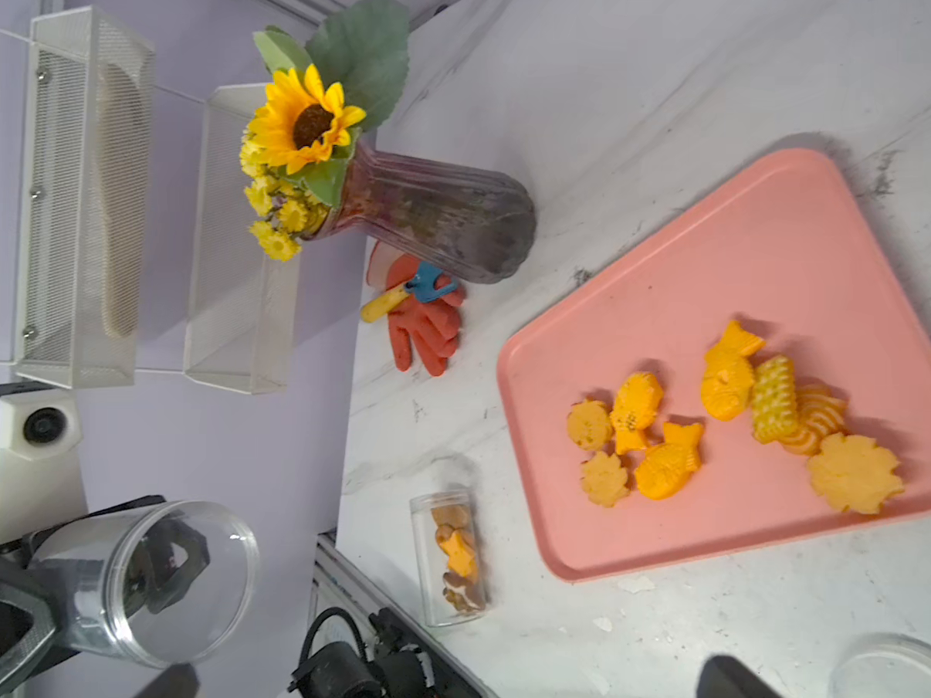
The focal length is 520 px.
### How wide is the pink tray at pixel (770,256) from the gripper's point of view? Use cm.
31.2 centimetres

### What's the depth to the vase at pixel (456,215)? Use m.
0.467 metres

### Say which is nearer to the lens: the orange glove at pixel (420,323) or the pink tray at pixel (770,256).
the pink tray

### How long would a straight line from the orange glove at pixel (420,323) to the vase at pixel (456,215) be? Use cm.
18.2 centimetres

